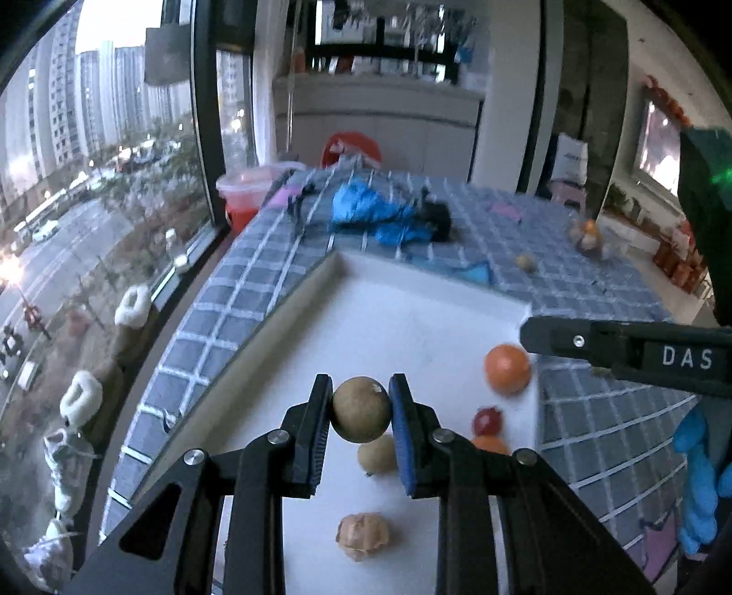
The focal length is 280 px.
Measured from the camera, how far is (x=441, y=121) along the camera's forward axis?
1.244 meters

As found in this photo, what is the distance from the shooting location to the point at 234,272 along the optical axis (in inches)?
11.39

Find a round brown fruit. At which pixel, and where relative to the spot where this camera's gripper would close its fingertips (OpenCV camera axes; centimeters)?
(360, 408), offset (0.1, 0.1, -3.0)

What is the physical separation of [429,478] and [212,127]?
136.7cm

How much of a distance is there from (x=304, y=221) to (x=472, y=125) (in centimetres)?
145.1

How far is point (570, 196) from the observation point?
51.30 inches

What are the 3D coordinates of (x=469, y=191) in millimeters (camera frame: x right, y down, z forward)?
(244, -270, 552)

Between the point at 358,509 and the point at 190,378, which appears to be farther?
the point at 190,378

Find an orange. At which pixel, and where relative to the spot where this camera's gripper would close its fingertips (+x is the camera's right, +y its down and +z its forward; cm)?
[507, 369], offset (10.8, 0.6, 5.2)

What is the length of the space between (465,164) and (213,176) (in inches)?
53.55

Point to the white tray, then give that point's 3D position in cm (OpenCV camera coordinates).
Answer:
(412, 316), at (4.9, 0.4, 25.6)

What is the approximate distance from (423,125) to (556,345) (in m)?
1.578

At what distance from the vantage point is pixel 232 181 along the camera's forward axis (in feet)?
3.392

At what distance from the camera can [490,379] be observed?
19.1 centimetres

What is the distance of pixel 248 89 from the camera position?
3.921ft

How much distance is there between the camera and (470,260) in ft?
1.106

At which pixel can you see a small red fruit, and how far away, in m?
(487, 420), 0.162 m

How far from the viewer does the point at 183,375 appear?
192 millimetres

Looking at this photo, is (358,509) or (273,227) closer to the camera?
(358,509)

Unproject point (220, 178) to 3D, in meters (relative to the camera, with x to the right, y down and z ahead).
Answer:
(-0.598, -0.580, 1.011)

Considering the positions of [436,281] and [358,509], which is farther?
[436,281]

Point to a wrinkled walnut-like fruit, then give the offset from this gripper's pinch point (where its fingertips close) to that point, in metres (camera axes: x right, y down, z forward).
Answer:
(363, 536), offset (0.002, 0.074, -0.025)
